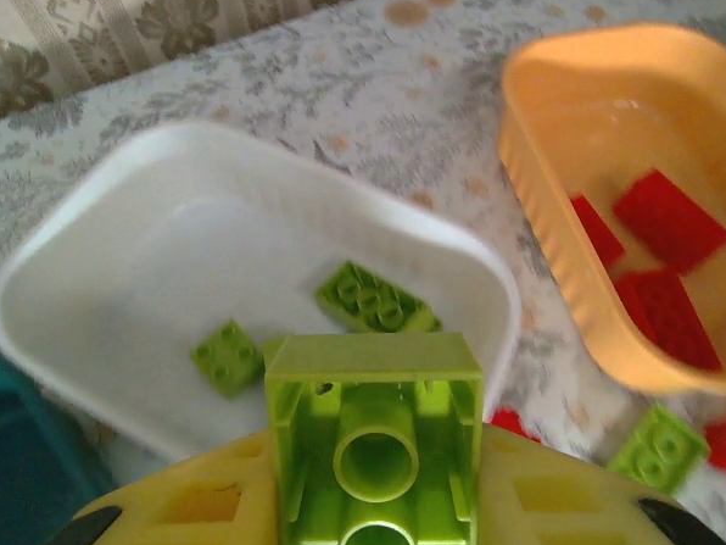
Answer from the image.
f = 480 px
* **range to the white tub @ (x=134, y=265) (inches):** 12
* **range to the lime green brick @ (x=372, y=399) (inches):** 3
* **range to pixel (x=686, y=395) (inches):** 11
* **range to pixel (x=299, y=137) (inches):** 14
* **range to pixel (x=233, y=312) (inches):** 12
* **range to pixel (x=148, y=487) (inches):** 3
